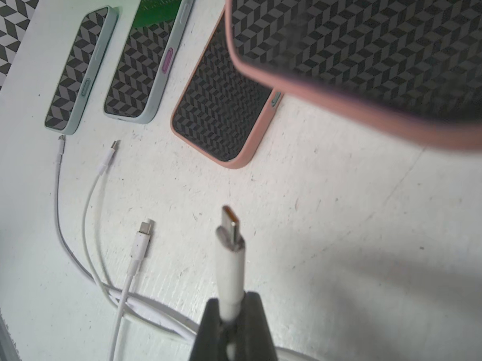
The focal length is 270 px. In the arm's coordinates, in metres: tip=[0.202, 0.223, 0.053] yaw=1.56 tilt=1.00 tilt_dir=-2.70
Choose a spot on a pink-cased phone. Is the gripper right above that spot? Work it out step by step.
Pink-cased phone: pixel (227, 107)
Where the gripper would land: (264, 293)
Offset right in the image: about -0.011 m
Offset up in the image: about 0.096 m
Image right, in the arm's axes = (cos(yaw), sin(yaw)) = (cos(1.56), sin(1.56)) = (0.011, 1.000)
Image up, in the arm's axes = (-sin(yaw), cos(yaw)) = (-1.000, 0.011)
Move = offset right * image right + offset up * image up = -0.011 * (0.011, 1.000) + 0.096 * (-1.000, 0.011) = (-0.096, -0.010) m
Target = tip + move = (0.202, 0.223) + (-0.096, -0.010) = (0.106, 0.213) m
Distance to move = sqrt((-0.096)^2 + (-0.010)^2) = 0.097 m
Lined up (within 0.02 m)? 0.097 >= 0.02, so no
